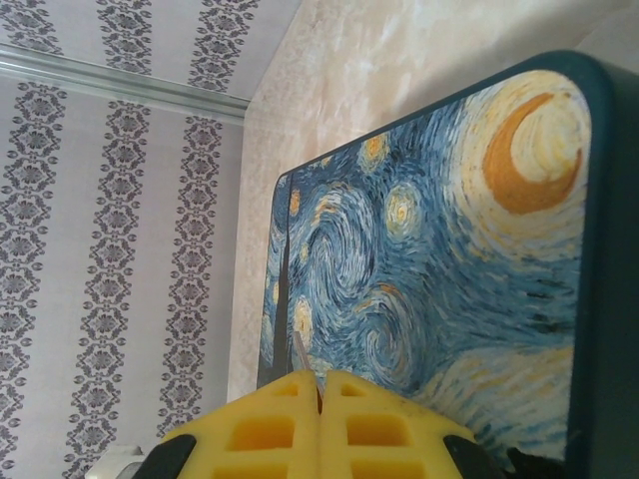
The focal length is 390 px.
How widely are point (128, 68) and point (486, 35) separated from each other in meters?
0.686

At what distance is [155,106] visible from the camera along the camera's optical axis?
735mm

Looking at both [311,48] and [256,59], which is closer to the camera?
[311,48]

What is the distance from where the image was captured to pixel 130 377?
66.2cm

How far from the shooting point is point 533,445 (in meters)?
0.060

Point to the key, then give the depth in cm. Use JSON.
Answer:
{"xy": [301, 353], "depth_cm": 15.6}

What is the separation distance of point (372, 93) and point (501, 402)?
0.819 ft

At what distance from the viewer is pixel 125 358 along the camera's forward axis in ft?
2.177

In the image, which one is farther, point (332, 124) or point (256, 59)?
point (256, 59)

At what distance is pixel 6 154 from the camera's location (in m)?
0.636

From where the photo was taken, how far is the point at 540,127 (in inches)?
2.54

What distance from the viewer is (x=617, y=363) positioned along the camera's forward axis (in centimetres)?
5.5

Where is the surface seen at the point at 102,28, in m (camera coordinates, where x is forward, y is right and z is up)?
(0.584, -0.327, 0.324)

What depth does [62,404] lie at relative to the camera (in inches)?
24.45

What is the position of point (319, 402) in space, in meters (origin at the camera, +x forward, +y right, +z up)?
(0.075, 0.000, -0.031)

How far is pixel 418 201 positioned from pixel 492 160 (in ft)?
0.076

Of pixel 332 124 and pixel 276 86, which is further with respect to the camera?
pixel 276 86

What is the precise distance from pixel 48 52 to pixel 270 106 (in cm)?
40.7
